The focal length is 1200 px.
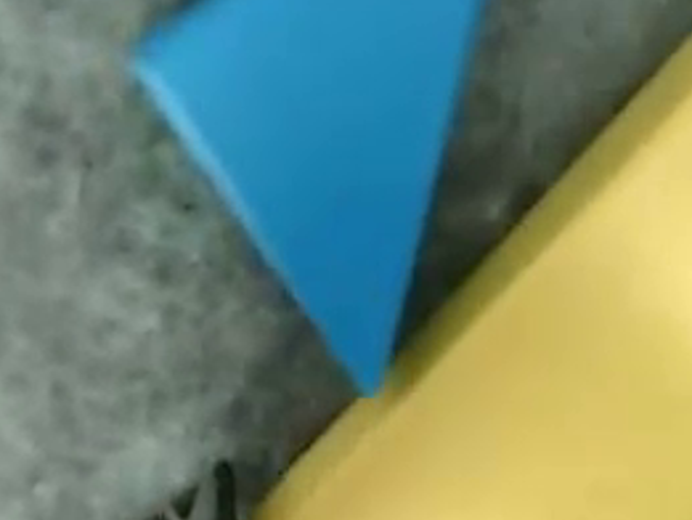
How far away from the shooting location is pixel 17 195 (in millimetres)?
98

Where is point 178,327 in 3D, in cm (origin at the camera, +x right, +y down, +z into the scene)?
(-1.4, 0.6, 10.4)

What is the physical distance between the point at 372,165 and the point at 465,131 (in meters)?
0.012

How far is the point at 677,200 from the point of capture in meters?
0.094

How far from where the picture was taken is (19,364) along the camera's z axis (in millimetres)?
104

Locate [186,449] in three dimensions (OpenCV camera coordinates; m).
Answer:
(-0.014, 0.017, 0.109)

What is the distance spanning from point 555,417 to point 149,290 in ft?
0.119

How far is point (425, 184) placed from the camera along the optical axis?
9.2cm

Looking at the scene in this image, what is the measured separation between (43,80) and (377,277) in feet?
0.099

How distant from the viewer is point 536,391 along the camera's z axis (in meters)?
0.101

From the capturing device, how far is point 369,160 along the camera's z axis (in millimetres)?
90

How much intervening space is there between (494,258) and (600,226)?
0.010 m

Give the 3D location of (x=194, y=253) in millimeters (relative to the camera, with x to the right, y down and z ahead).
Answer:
(-13, -1, 102)

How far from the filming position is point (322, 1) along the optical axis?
0.283ft

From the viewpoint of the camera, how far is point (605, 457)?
104 mm

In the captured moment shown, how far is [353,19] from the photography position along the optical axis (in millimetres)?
87
